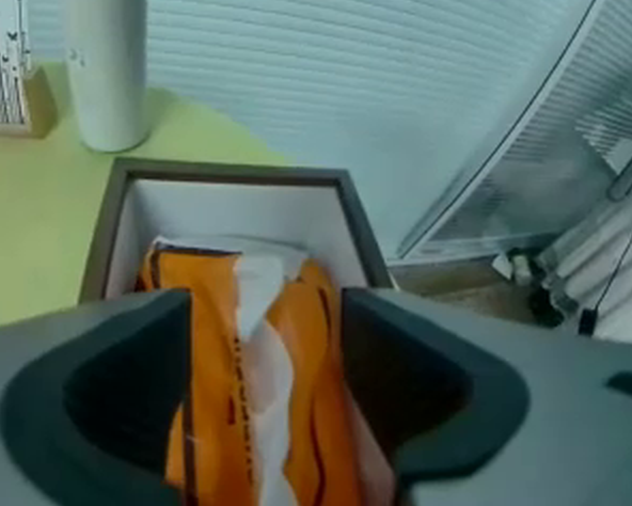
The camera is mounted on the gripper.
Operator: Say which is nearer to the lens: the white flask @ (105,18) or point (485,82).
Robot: The white flask @ (105,18)
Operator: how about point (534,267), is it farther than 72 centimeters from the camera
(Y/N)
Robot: Y
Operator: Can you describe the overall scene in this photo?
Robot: A gripper with dark fingers is in front of an open box, with an orange and white package between its jaws. The box is by a yellow-green table that has a pale cylinder on it. Behind them are pale, horizontally ridged panels, and some cables and fabric lie off to the right.
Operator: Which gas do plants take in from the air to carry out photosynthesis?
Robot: Plants take in carbon dioxide.
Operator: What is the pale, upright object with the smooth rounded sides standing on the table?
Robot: It is a pale cylindrical container that looks like a flask or bottle.
